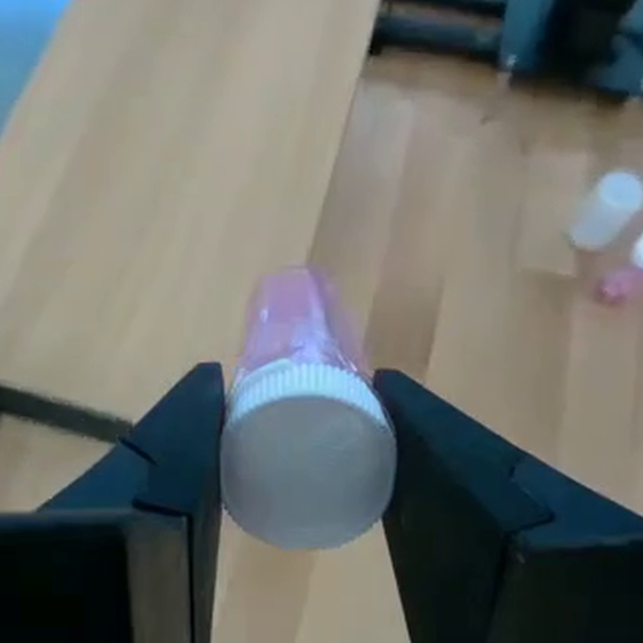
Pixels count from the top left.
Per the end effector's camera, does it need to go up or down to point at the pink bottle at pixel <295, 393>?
up
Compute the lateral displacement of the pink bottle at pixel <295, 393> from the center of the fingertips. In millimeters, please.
left: 4
